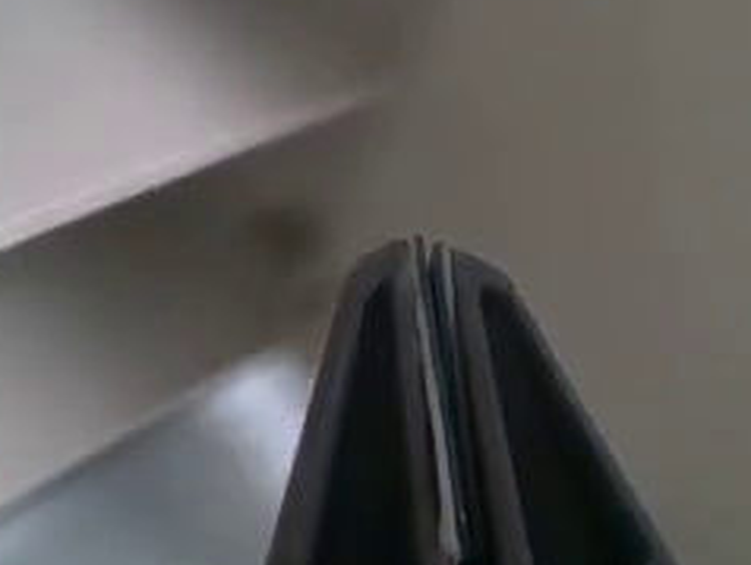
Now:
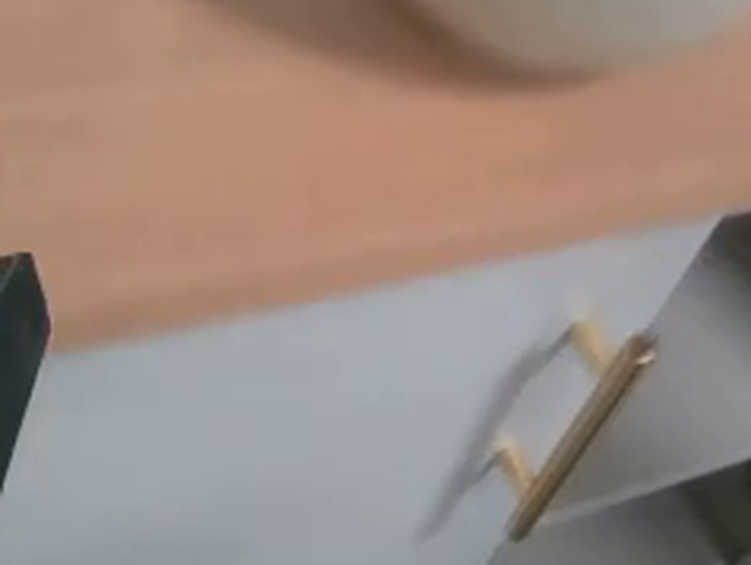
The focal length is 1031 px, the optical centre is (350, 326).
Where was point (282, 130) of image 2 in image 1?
out of view
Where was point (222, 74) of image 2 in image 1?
out of view
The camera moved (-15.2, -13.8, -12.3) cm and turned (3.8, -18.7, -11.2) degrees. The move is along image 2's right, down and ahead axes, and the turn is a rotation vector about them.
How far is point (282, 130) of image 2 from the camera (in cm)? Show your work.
Match in image 1: out of view, so can't triangulate
Depth ~ 23.0 cm
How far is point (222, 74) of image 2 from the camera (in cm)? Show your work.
Match in image 1: out of view, so can't triangulate
Depth ~ 23.2 cm
